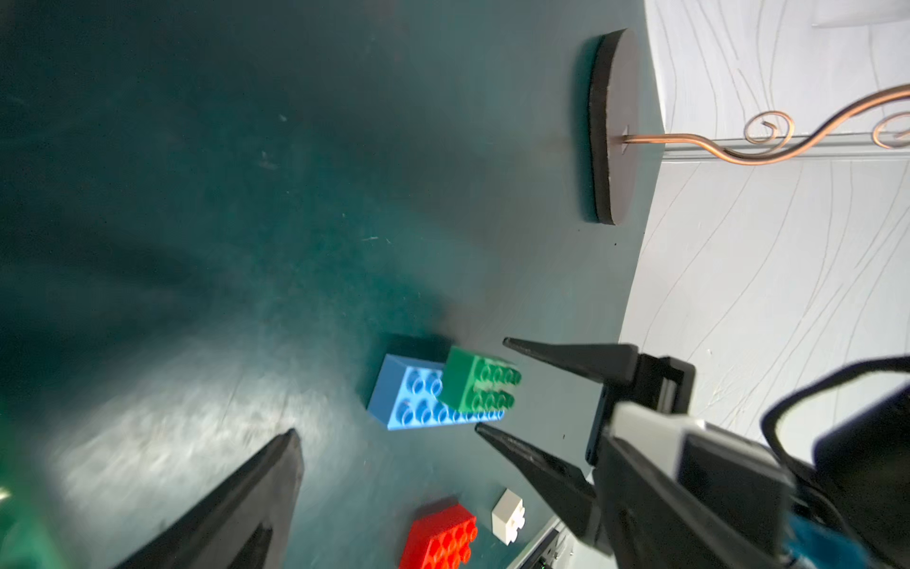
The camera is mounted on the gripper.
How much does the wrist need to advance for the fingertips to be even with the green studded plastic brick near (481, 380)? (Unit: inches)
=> approx. 3.1 in
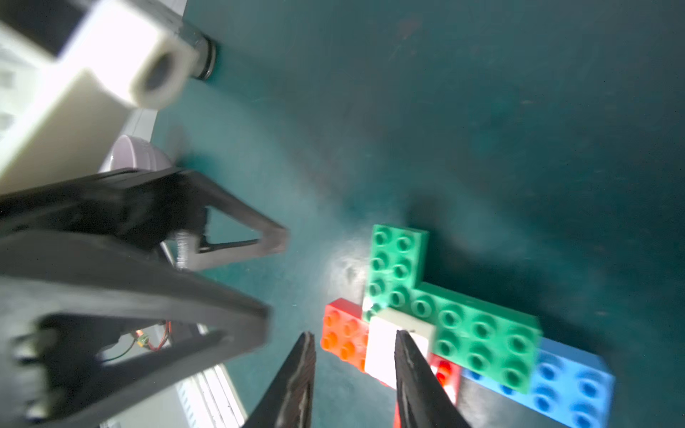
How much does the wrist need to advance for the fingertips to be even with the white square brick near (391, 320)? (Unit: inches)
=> approx. 1.5 in
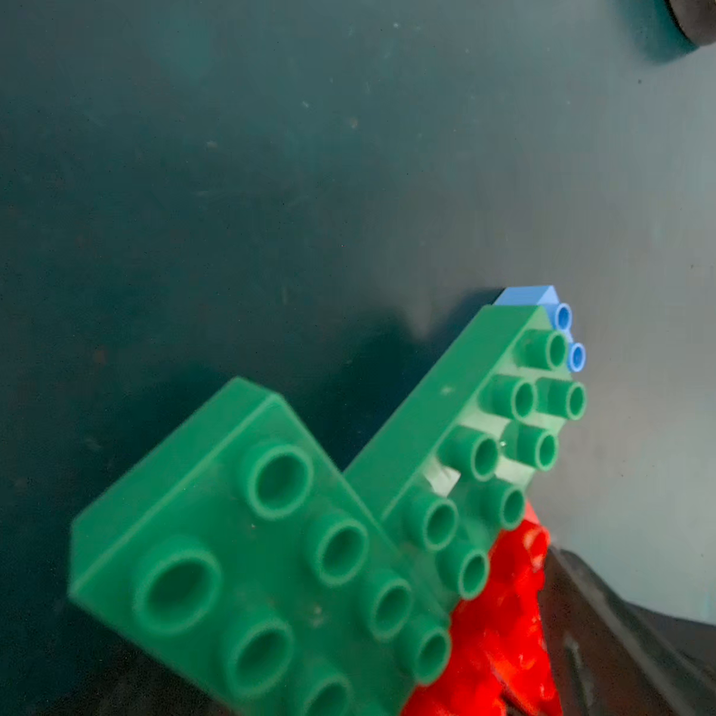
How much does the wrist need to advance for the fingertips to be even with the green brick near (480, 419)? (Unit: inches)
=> approx. 0.5 in
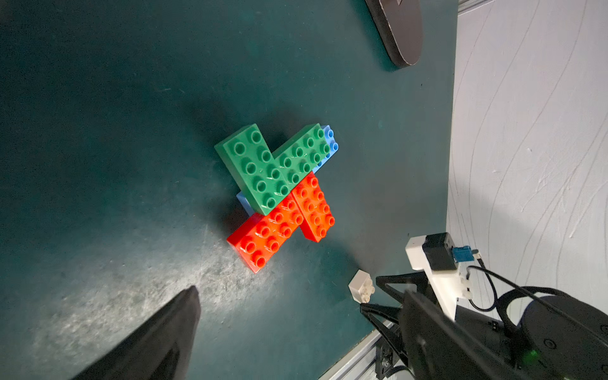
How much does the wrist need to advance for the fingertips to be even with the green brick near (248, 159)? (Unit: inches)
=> approx. 3.4 in
